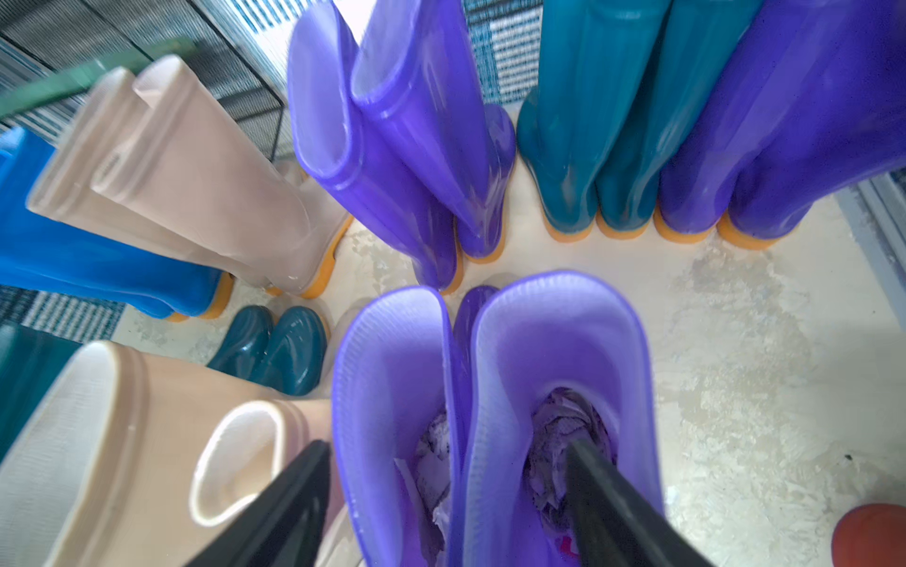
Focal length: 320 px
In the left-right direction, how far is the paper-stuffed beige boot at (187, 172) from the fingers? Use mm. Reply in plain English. 251mm left, roughly.
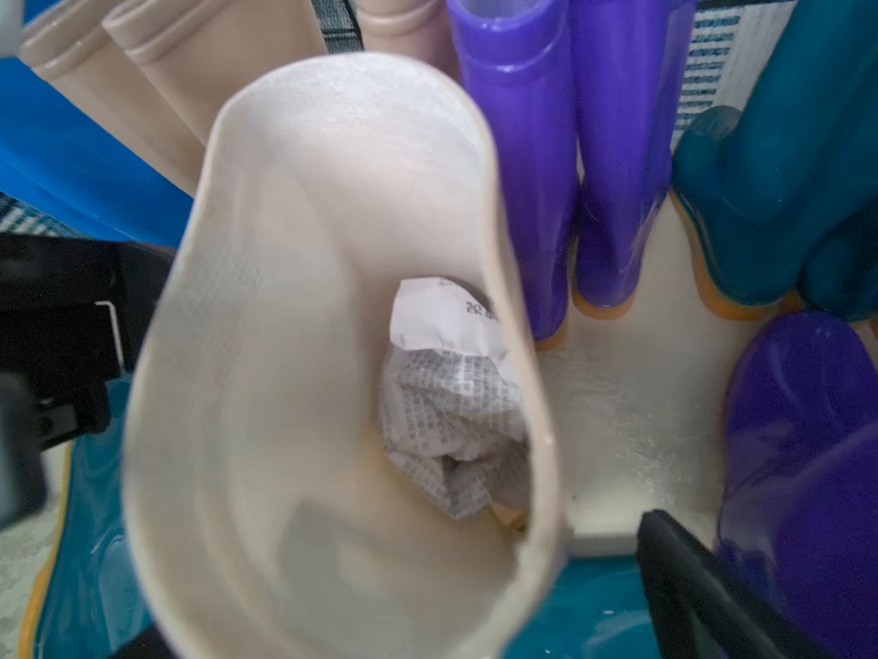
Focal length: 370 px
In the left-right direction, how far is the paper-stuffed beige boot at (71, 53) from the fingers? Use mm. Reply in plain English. 255mm left, roughly.
